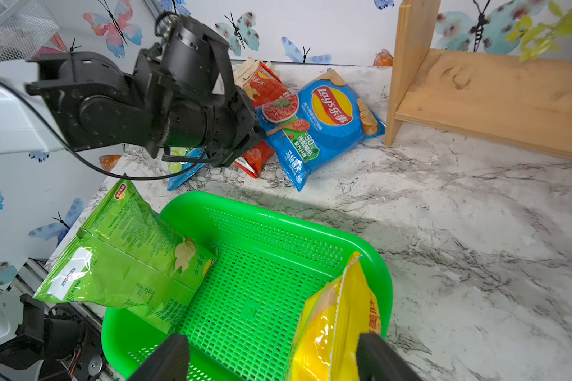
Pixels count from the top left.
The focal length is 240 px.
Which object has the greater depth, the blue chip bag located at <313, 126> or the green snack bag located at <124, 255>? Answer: blue chip bag
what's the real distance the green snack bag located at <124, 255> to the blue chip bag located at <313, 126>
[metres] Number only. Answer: 0.344
